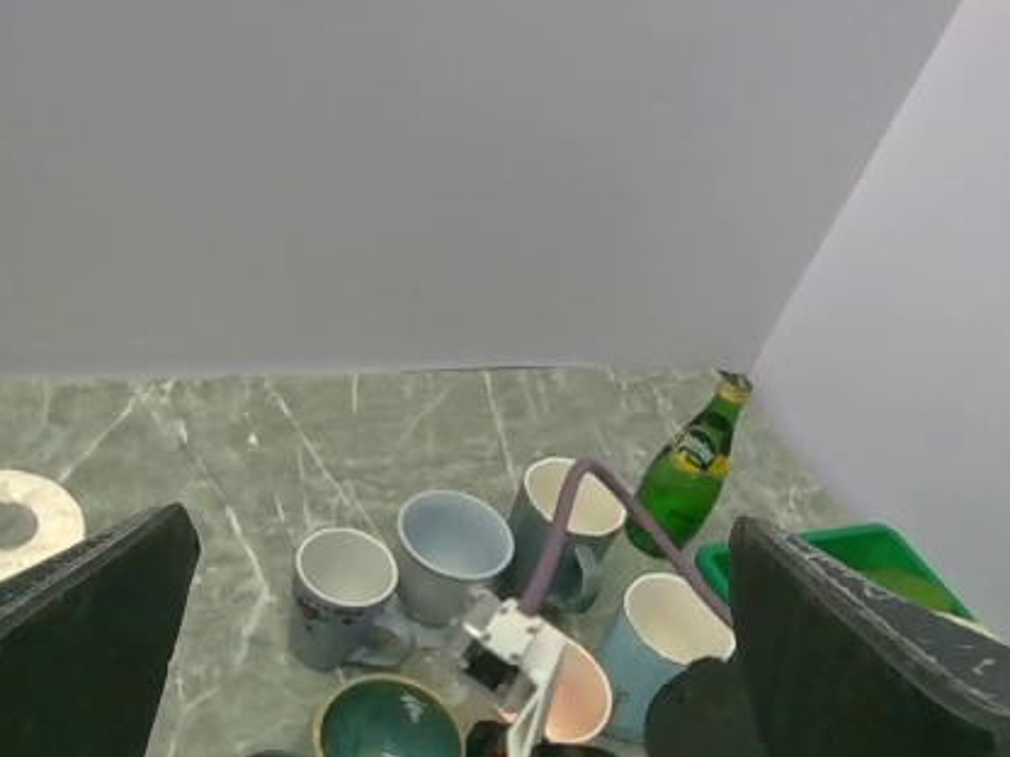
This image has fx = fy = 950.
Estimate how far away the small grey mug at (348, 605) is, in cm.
66.0
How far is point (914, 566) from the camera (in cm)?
88.5
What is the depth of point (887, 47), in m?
0.94
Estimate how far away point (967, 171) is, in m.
0.93
